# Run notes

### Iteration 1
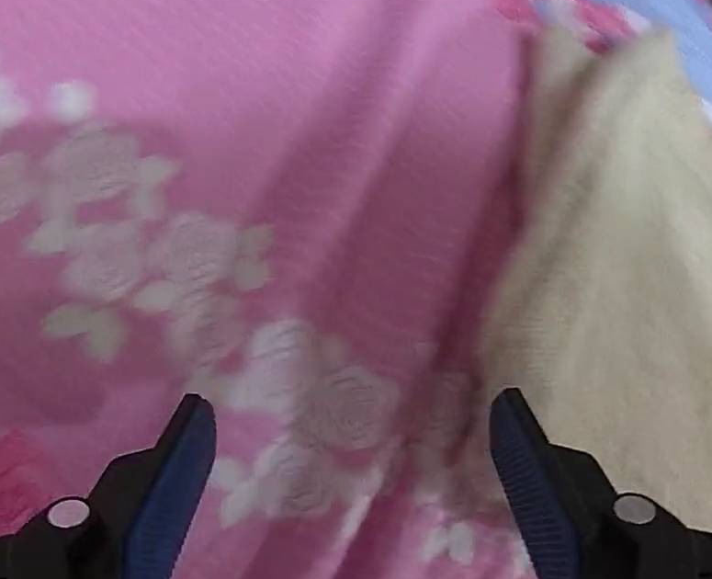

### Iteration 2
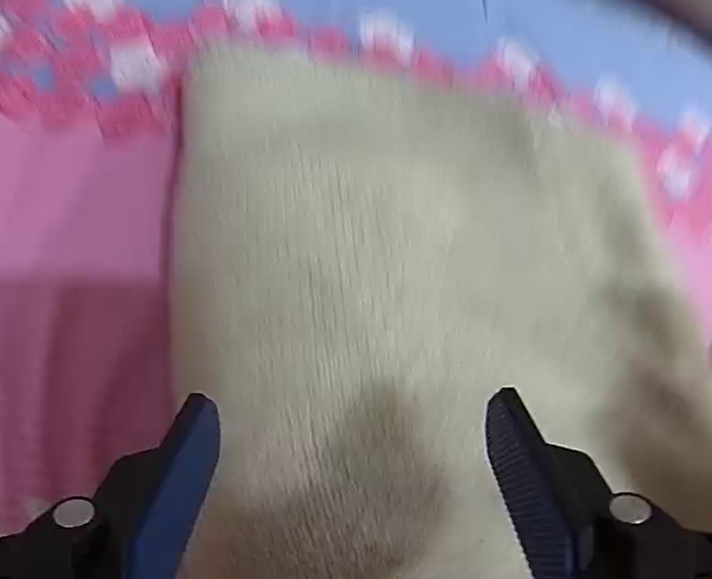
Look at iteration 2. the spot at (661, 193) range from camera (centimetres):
35.8
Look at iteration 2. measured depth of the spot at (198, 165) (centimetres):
22.7
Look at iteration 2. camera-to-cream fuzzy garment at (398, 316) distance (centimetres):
20.1
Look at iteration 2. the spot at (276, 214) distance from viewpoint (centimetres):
20.8
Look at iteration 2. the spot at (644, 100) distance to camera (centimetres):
40.6
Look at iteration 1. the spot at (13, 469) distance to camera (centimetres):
11.5
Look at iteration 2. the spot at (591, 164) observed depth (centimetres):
26.9
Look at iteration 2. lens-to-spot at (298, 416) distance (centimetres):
17.4
